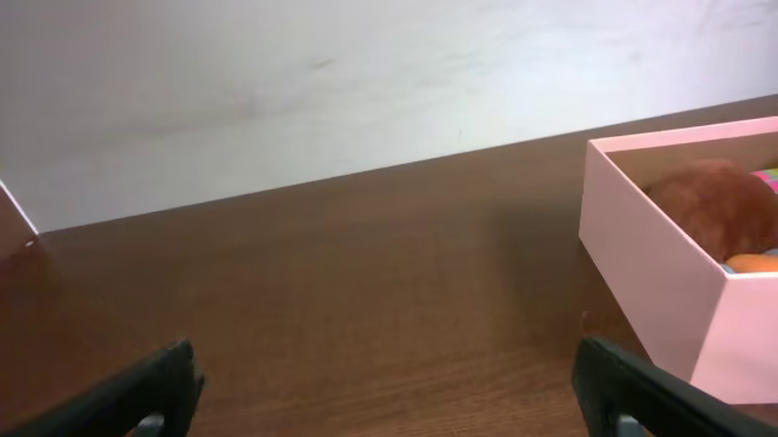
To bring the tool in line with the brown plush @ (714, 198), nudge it right.
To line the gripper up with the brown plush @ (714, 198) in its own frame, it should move 0.242 m to the right and 0.042 m down.
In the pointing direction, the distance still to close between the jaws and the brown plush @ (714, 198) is 0.199 m.
